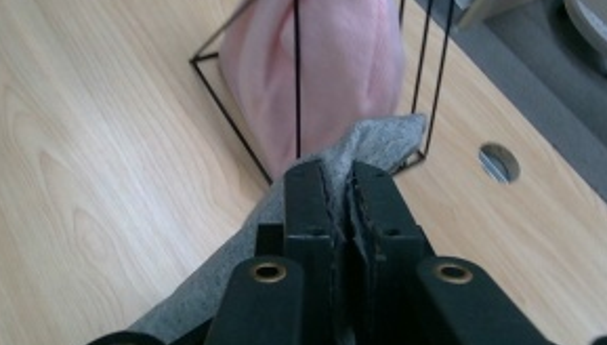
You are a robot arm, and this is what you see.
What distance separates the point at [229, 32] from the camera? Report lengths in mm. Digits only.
373
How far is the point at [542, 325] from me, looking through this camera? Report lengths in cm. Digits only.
40.2
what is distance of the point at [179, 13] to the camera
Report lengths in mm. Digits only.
463
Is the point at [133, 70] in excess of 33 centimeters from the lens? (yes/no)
Yes
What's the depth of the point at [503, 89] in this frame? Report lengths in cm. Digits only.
149.9
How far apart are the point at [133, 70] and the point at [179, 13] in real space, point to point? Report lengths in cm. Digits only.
9.1
